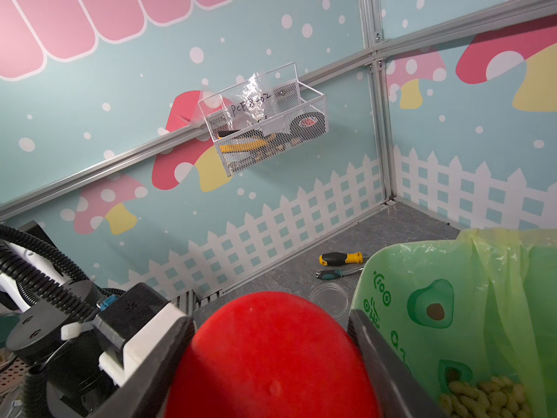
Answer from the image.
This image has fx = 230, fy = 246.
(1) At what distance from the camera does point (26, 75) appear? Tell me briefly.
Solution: I'd estimate 43.4 cm.
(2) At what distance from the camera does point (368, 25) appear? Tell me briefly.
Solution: I'd estimate 61.2 cm.
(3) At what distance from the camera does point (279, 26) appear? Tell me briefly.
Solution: I'd estimate 55.9 cm.
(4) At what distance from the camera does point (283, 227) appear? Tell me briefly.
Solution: I'd estimate 76.5 cm.
